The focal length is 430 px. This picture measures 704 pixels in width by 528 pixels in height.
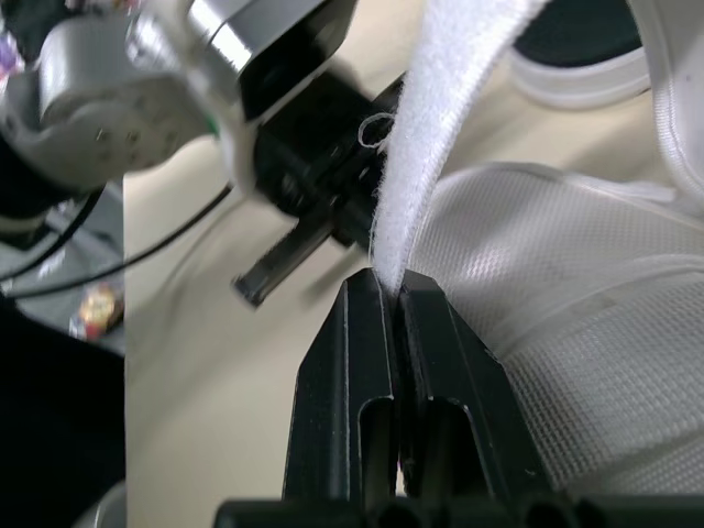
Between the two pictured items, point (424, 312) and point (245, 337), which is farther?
point (245, 337)

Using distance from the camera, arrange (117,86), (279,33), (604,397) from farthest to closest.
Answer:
(117,86) → (279,33) → (604,397)

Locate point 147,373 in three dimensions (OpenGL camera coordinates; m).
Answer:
(-0.112, -0.059, -0.235)

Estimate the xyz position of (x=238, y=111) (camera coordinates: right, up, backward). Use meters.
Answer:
(-0.034, 0.046, -0.127)

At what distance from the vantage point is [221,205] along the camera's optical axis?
0.957 feet

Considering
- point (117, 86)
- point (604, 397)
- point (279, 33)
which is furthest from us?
point (117, 86)

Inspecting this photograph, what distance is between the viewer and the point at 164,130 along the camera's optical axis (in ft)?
0.618

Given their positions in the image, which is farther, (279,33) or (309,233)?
(309,233)

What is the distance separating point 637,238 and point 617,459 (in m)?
0.060

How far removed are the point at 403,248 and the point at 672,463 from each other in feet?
0.181

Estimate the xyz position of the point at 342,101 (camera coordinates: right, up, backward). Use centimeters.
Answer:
(-0.3, 5.5, -14.5)

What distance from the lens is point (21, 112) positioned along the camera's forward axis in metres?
0.170

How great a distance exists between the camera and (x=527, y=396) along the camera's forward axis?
0.079 meters

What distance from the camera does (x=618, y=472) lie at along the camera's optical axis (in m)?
0.070

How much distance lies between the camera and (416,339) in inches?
2.66

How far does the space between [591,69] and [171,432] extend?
26.0 cm

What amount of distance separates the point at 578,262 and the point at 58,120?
0.190 meters

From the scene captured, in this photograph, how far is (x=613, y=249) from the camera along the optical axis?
104mm

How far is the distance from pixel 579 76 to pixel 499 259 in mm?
144

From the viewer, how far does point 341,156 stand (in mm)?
140

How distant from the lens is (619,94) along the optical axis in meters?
0.198

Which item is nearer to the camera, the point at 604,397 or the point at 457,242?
the point at 604,397

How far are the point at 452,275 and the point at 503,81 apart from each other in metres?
0.177
